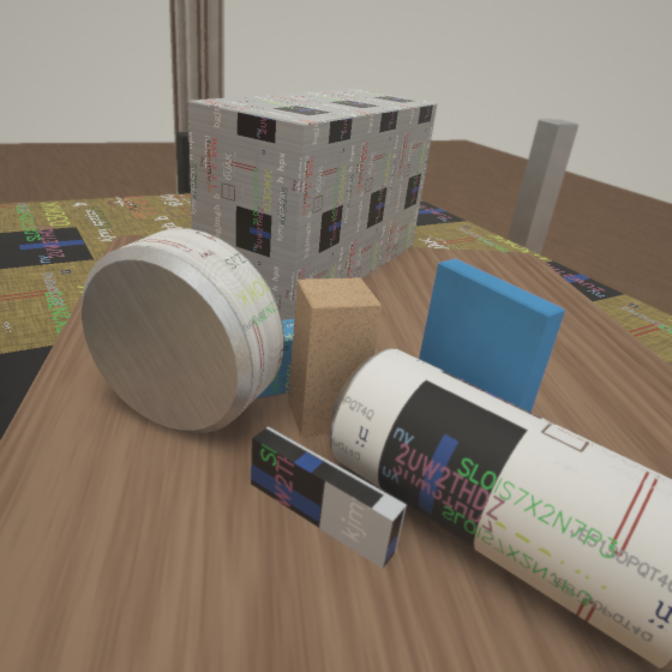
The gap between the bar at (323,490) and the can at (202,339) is 1.4 centimetres.
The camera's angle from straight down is 61 degrees.
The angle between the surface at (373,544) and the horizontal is 90 degrees.
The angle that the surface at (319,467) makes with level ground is 0 degrees.
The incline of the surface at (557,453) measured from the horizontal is 13 degrees.
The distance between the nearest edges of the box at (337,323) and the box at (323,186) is 7.7 centimetres.
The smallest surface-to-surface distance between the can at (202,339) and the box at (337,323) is 0.8 centimetres.
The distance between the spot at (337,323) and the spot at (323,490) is 6.7 centimetres.
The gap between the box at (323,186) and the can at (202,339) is 8.4 centimetres.
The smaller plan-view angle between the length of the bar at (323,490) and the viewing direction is 58 degrees.
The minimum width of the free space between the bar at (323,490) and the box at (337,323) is 2.7 centimetres.
